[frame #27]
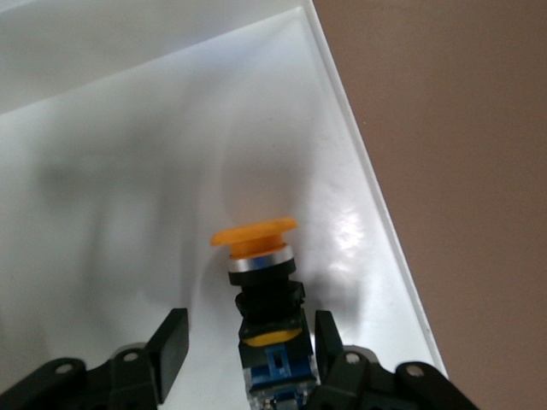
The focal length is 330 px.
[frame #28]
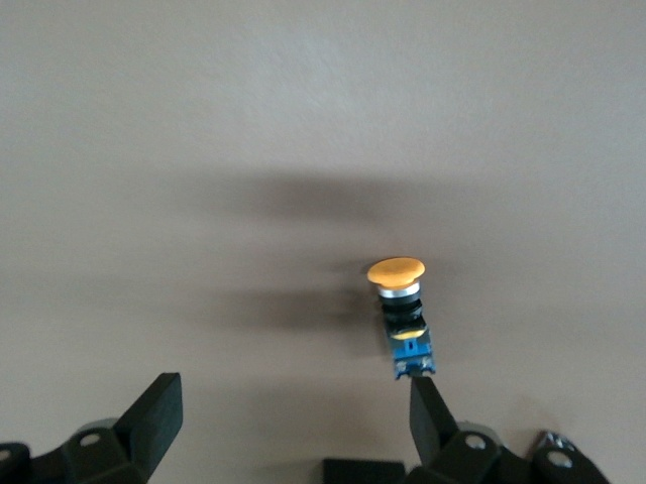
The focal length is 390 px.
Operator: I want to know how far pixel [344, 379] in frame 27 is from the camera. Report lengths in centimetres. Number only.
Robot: 10.1
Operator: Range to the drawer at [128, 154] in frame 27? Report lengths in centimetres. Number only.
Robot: 17.1
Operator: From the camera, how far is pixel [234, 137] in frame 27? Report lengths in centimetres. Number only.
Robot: 17.0
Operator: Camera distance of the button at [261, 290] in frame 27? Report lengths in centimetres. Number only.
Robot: 13.9
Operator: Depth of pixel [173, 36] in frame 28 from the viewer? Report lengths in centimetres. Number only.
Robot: 25.0
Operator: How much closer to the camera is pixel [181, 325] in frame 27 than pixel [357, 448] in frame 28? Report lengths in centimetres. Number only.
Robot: 18.2
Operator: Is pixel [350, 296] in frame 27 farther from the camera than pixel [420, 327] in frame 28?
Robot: No
